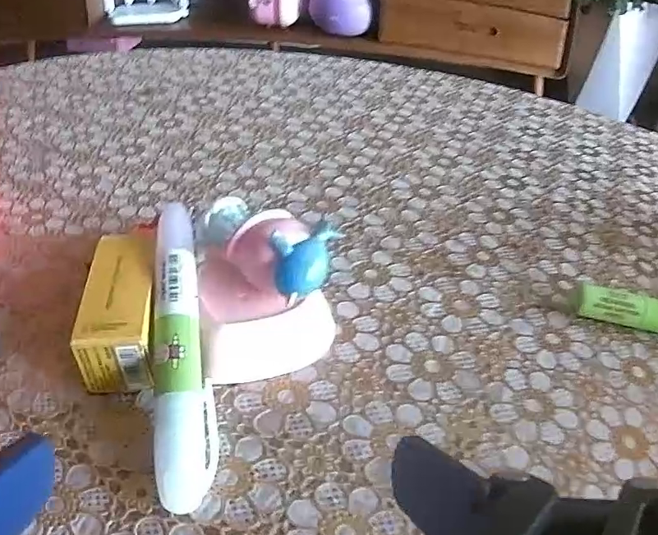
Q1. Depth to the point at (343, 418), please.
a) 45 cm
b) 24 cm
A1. b)

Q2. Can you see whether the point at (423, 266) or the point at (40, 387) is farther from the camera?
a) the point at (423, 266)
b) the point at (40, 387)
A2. a)

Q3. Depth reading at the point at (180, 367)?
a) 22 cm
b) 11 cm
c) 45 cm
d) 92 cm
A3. a)

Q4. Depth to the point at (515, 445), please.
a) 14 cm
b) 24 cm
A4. b)

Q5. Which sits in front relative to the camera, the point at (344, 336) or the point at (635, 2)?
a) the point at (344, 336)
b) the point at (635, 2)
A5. a)

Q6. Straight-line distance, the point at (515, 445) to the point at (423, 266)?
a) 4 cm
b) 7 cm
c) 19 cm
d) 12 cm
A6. d)

